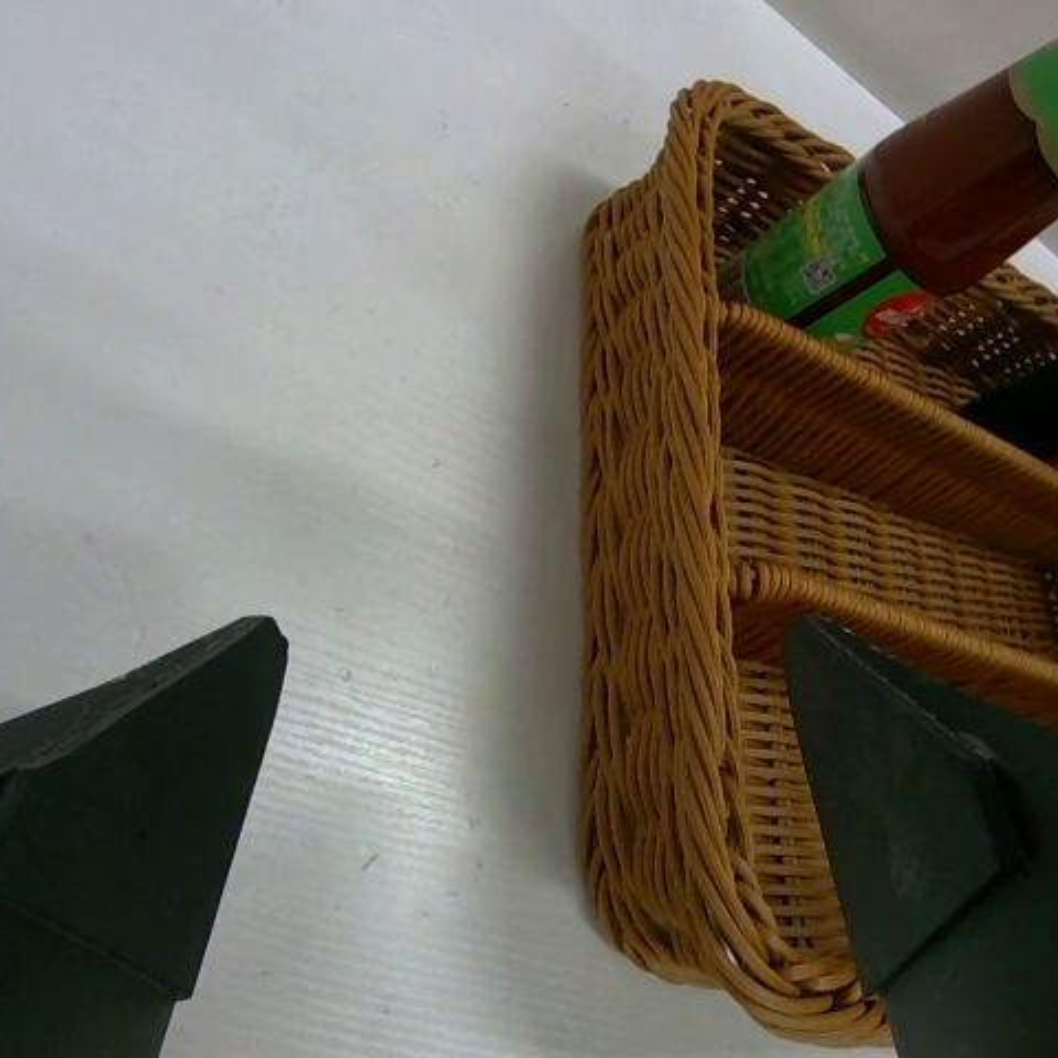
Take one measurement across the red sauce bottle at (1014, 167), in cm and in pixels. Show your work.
Actual span ≈ 4.3 cm
Opposite edges: (960, 96), (1053, 219)
Span in the image = √((1053 − 960)² + (219 − 96)²) = 154 px
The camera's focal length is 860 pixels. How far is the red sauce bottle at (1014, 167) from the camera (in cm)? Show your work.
Depth = focal length × actual span / span in the image = 860 × 4.3 / 154 = 24.0 cm
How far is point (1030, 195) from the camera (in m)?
0.23
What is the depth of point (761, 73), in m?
0.45
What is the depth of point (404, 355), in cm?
26.2
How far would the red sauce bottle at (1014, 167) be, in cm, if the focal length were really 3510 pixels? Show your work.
Depth = focal length × actual span / span in the image = 3510 × 4.3 / 154 = 98.0 cm
